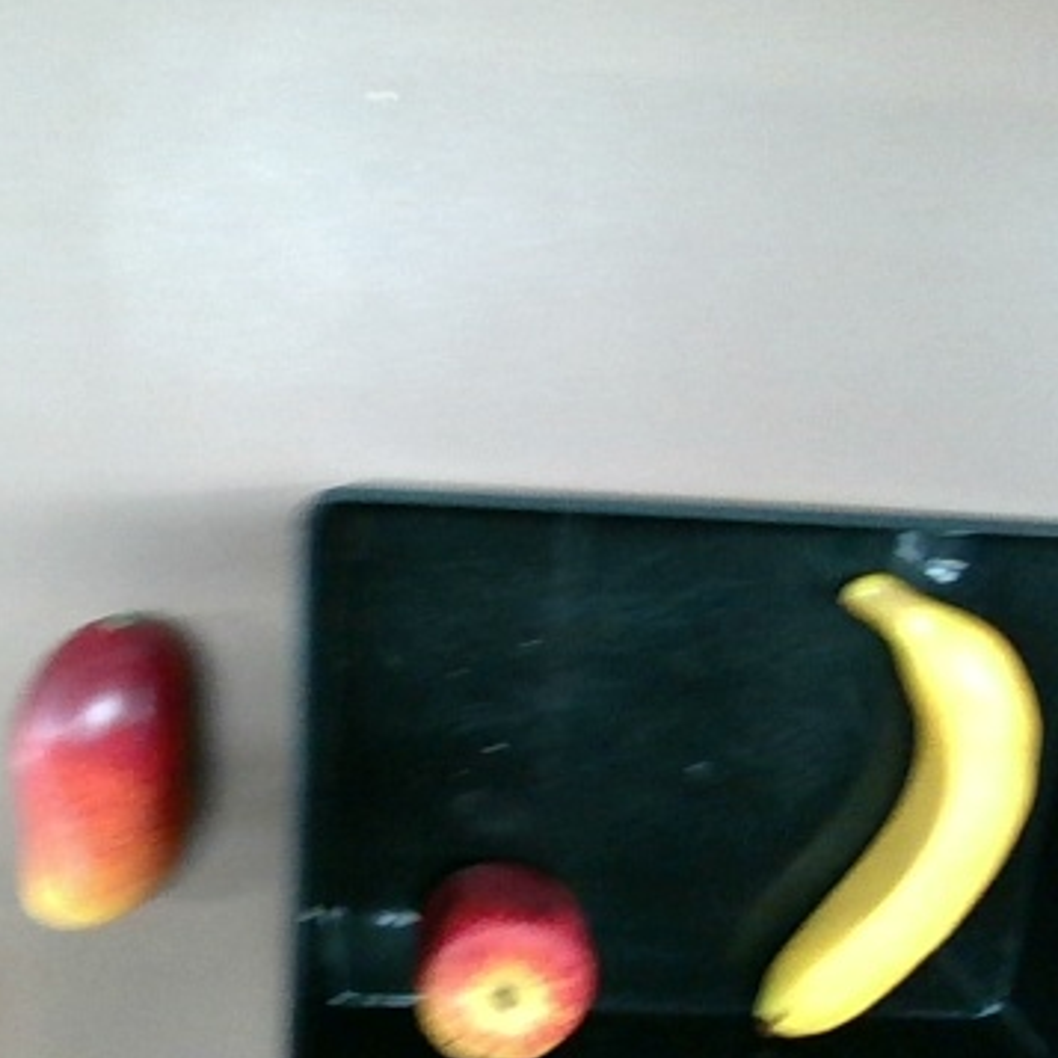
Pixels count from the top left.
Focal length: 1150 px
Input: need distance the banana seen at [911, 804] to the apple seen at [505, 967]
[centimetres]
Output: 18.4cm
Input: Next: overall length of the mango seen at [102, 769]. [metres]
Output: It comes to about 0.111m.
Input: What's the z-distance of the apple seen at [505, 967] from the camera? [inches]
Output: It's roughly 16.7in from the lens.
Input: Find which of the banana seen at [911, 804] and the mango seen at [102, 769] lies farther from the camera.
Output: the banana
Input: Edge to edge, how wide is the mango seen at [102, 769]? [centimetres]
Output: That'd be about 6.6cm.
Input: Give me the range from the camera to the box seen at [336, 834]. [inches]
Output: Somewhere near 18.6in.
